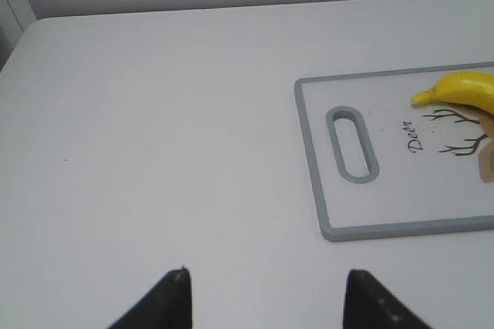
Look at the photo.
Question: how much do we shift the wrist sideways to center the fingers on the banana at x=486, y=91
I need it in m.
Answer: The arm's lateral step to align the jaws with the banana at x=486, y=91 is 0.228 m right.

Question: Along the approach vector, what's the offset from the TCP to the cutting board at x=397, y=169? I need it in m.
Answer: The fingertips would come level with the cutting board at x=397, y=169 after a forward move of 0.304 m.

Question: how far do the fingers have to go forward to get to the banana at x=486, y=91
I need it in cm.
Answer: Projected onto the approach axis, the distance from the fingertips to the banana at x=486, y=91 comes to 35.6 cm.

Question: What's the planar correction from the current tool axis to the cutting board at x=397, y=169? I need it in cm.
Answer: To center the cutting board at x=397, y=169 on the tool axis, the gripper moves 13.1 cm right and 6.0 cm down.

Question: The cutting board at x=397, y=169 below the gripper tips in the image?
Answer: No.

